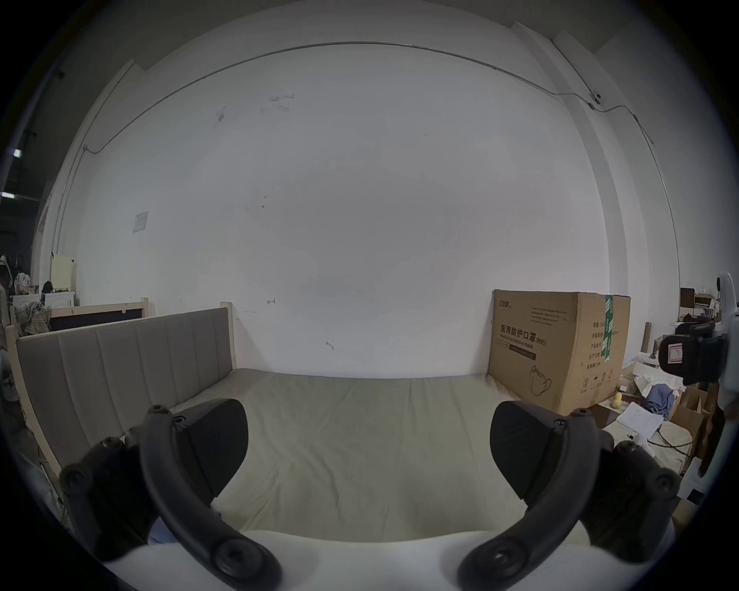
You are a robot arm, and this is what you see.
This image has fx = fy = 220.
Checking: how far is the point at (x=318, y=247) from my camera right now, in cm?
112.1
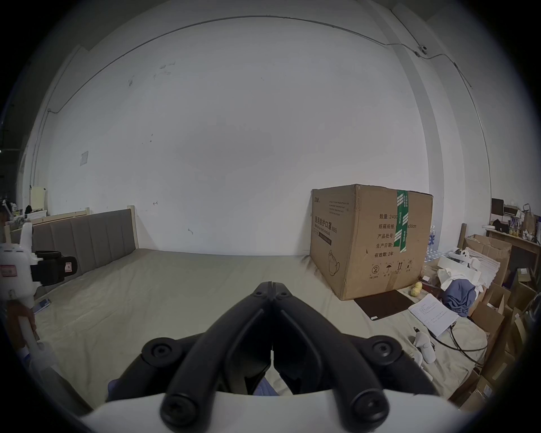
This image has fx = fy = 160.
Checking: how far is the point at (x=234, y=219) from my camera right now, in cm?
115.3
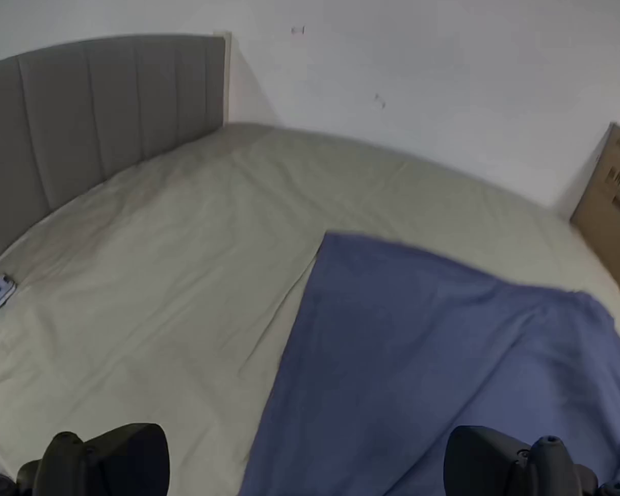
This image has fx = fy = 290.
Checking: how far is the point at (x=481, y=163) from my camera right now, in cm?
97.3
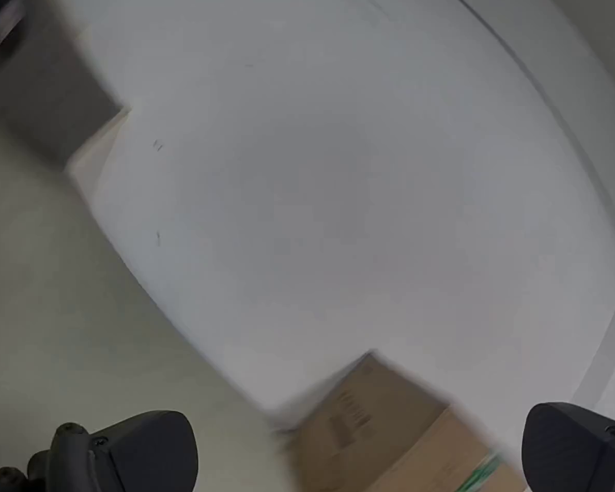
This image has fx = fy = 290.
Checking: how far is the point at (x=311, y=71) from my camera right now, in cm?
127.8
